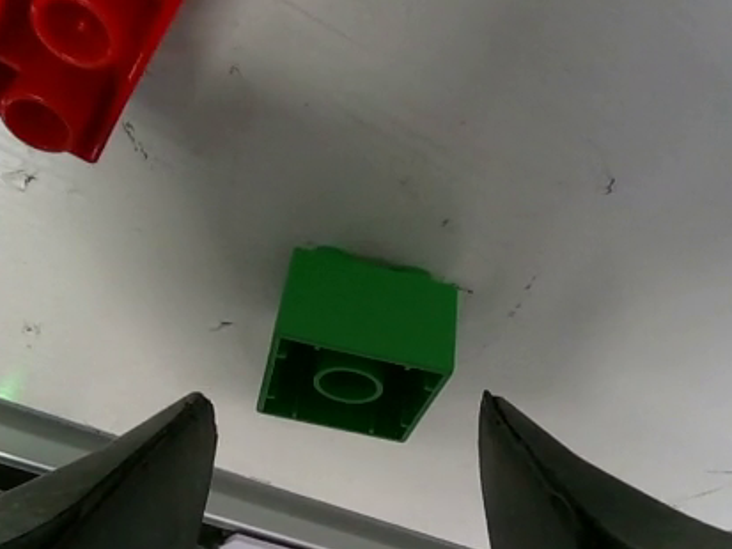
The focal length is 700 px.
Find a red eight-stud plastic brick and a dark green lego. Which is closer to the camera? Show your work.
Red eight-stud plastic brick: at (29, 4), depth: about 7.7 cm
Dark green lego: at (364, 344), depth: about 12.0 cm
Compare the depths: 7.7 < 12.0
Closer to the camera: red eight-stud plastic brick
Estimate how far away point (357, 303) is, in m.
0.124
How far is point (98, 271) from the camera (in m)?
0.146
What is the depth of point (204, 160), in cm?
11.6
